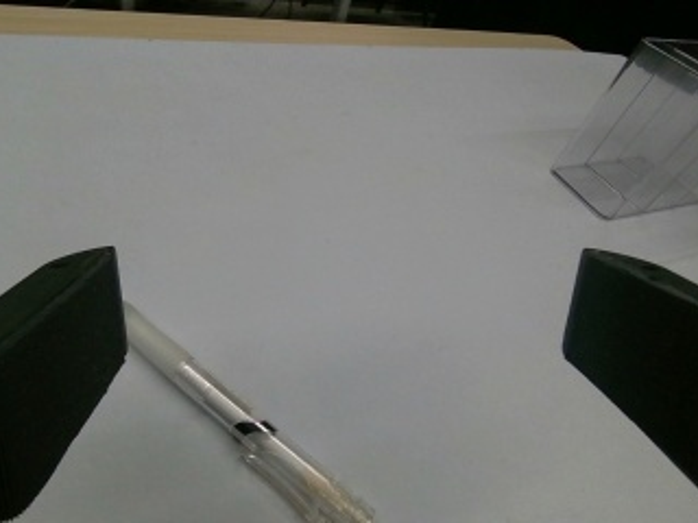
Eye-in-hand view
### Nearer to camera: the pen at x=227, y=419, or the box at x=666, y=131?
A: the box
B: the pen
B

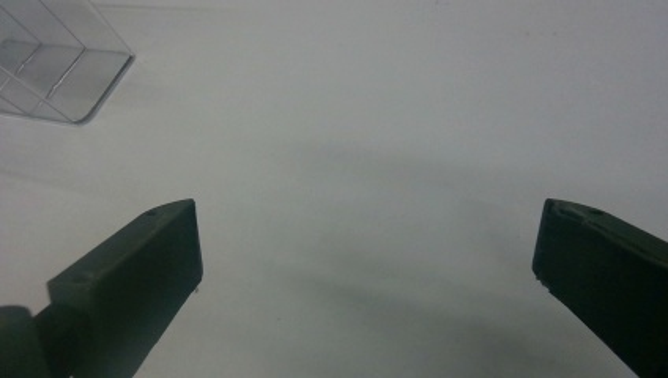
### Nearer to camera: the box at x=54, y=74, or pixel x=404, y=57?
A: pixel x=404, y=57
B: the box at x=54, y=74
A

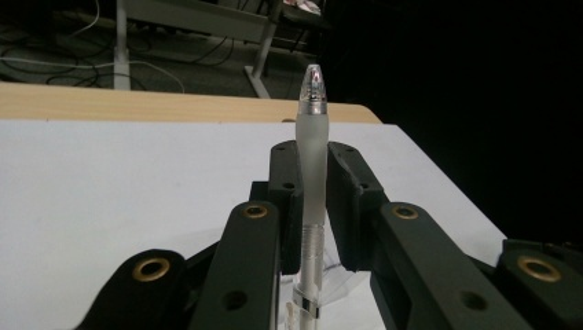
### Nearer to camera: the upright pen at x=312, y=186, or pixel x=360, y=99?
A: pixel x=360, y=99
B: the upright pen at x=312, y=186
B

